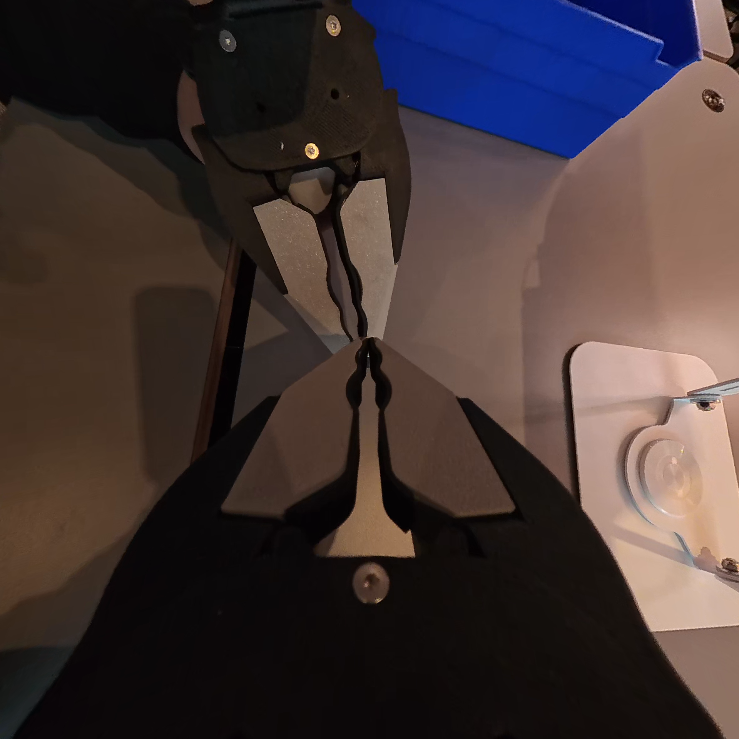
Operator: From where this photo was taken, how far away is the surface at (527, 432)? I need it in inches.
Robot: 9.9
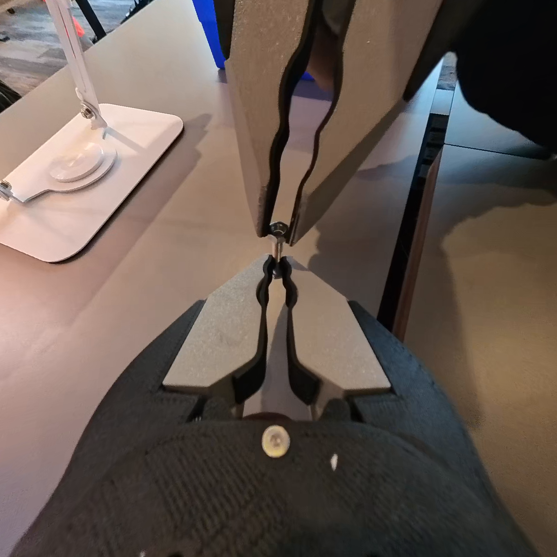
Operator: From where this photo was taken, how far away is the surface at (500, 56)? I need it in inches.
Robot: 5.9
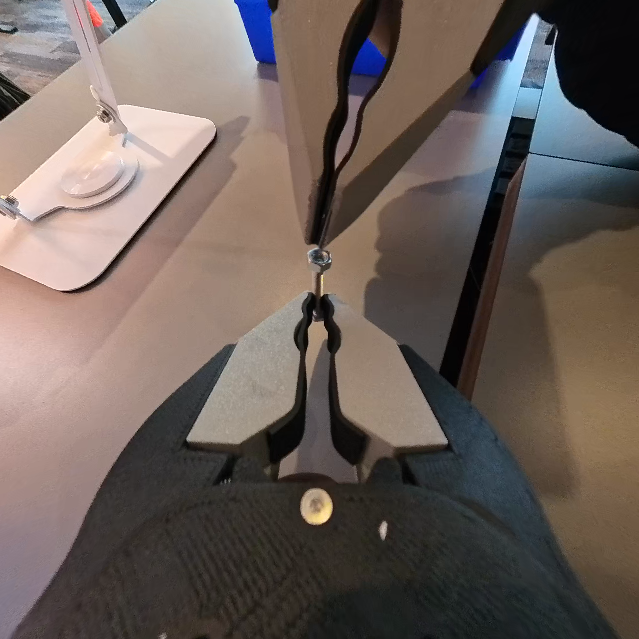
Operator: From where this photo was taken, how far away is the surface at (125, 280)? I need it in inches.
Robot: 8.6
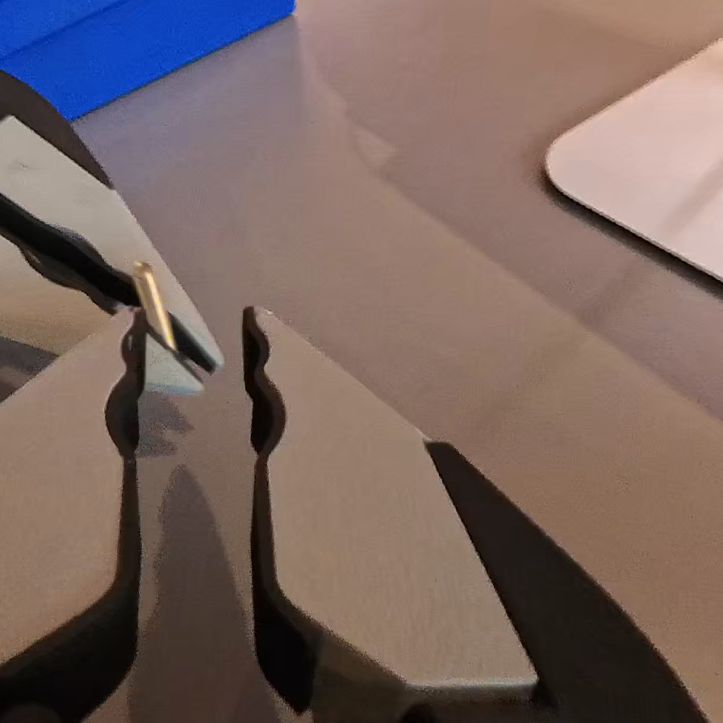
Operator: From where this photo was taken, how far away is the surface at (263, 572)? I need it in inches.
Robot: 2.9
